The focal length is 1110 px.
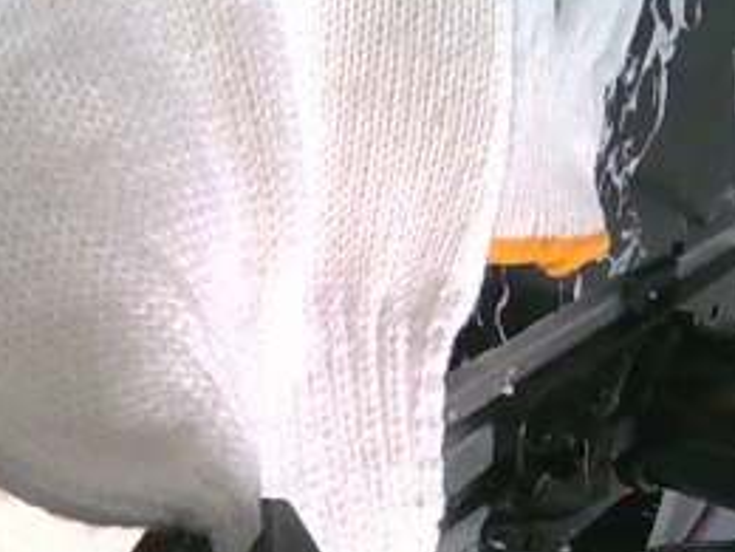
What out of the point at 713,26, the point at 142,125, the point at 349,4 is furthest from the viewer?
the point at 713,26

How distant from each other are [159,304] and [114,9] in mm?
43

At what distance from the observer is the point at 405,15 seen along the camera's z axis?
0.591 feet

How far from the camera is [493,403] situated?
0.351m

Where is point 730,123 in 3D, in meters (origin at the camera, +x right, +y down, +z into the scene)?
(0.139, -0.058, 0.455)

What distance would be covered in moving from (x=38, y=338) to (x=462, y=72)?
87 millimetres

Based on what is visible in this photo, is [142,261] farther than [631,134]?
No

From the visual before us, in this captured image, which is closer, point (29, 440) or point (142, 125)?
point (29, 440)

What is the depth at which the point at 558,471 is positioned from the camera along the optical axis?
1.240 ft

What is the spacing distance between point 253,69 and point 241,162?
0.55 inches

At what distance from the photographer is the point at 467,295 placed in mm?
182

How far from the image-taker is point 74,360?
0.127m

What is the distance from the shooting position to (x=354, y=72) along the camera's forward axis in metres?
0.176

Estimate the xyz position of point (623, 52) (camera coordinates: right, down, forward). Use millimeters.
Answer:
(75, -65, 347)

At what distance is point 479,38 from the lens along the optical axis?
0.603ft

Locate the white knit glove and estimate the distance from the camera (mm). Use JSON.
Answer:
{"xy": [202, 58], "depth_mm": 156}

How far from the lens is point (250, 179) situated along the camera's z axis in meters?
0.158

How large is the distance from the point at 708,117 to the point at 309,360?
1.025 ft
